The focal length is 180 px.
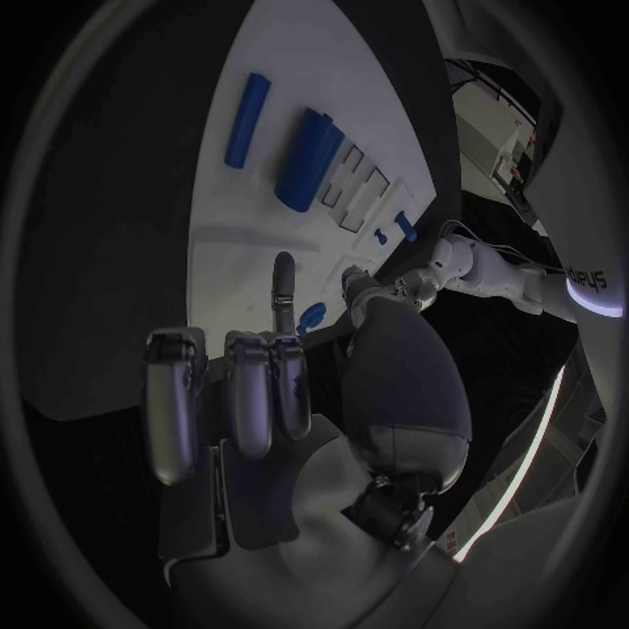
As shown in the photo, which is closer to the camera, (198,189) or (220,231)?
(198,189)

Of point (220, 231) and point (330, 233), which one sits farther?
point (330, 233)

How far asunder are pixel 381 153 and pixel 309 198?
0.112m

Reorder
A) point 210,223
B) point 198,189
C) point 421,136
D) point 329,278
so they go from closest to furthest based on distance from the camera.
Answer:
point 198,189
point 210,223
point 421,136
point 329,278

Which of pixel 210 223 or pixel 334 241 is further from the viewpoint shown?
pixel 334 241

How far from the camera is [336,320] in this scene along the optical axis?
0.486m

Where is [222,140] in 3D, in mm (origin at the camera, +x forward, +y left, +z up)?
(88, 60, 94)

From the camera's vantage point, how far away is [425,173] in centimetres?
20.9

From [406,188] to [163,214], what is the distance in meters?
0.295

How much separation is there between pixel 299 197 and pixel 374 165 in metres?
0.091

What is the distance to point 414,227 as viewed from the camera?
1.060 feet

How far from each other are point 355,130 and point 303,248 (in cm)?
11.5

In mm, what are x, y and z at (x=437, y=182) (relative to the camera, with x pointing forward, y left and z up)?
(241, -234, 194)

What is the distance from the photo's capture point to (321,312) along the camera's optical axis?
1.153 ft

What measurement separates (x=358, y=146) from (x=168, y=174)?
0.166 metres

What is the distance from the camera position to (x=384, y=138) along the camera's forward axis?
0.141m

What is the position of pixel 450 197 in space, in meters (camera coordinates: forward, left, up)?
(0.306, -0.334, 0.223)

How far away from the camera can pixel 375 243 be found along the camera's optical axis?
0.281m

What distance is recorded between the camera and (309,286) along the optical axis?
0.921ft

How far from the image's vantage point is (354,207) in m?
0.176

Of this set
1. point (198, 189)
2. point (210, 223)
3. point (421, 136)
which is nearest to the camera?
point (198, 189)

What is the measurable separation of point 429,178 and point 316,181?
0.807 feet

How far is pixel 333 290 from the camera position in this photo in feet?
1.108
